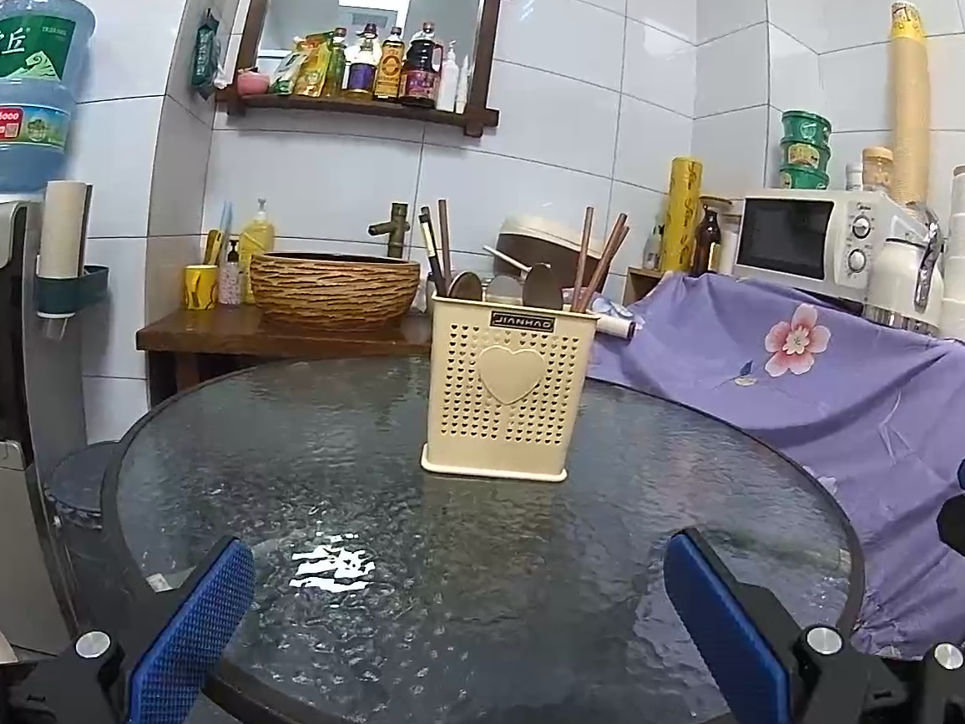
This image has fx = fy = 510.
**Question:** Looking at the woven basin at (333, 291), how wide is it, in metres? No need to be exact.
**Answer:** 0.15

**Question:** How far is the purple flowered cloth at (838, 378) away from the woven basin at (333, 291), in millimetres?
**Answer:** 973

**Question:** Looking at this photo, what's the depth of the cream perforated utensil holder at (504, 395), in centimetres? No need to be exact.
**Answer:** 44

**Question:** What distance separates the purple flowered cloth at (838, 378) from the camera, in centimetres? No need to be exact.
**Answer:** 75

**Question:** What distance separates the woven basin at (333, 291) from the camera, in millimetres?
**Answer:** 965

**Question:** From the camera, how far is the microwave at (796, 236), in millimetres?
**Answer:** 985

